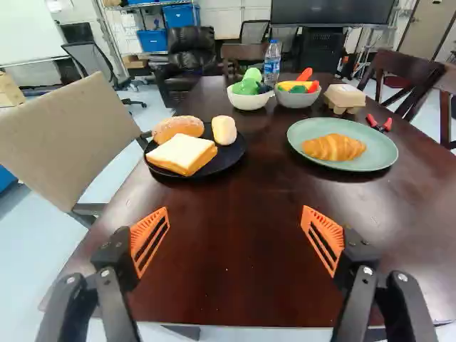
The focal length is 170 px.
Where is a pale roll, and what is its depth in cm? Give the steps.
Position in the image: (223, 130)
Opposite edges: (212, 130), (236, 130)
Span in the image = 236 - 212 = 24 px
Real span ~ 6.2 cm
Distance from the camera = focal length * real span / span in the image = 170 * 6.2 / 24 = 43.9 cm
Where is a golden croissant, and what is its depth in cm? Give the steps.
Position in the image: (334, 146)
Opposite edges: (302, 147), (365, 147)
Span in the image = 365 - 302 = 63 px
Real span ~ 14.1 cm
Distance from the camera = focal length * real span / span in the image = 170 * 14.1 / 63 = 38.0 cm
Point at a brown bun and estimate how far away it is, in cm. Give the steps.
Position in the image: (177, 129)
Opposite edges: (152, 133), (202, 123)
Span in the image = sqrt((202 - 152)**2 + (133 - 123)**2) = 51 px
Real span ~ 13.0 cm
Distance from the camera = focal length * real span / span in the image = 170 * 13.0 / 51 = 43.3 cm
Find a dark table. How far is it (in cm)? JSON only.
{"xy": [235, 285], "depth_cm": 21.5}
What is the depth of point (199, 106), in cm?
67.5
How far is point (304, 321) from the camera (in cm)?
18.6
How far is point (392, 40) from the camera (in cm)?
309.4
